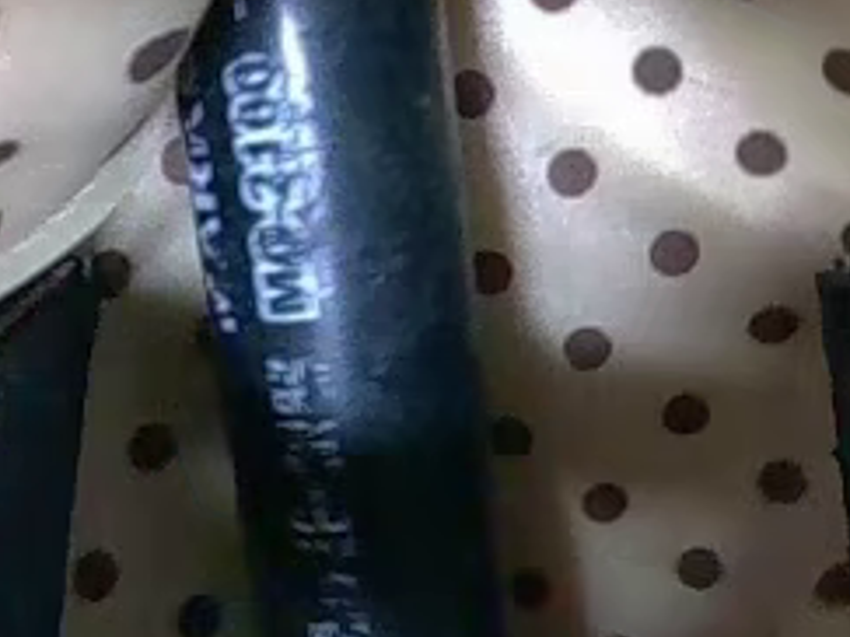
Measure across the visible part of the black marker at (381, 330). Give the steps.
Real size ~ 1.8 cm
Edge pixels: (215, 351), (472, 320)
Apparent size = sqrt((472 - 215)**2 + (351 - 320)**2) = 259 px
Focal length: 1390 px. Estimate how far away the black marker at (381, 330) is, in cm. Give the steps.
Distance = focal length * real size / apparent size = 1390 * 1.8 / 259 = 9.7 cm
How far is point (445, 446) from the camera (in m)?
0.10
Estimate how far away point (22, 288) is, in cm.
8.6
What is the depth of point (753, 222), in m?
0.10
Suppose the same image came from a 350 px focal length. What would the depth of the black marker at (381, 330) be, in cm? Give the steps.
Distance = focal length * real size / apparent size = 350 * 1.8 / 259 = 2.4 cm
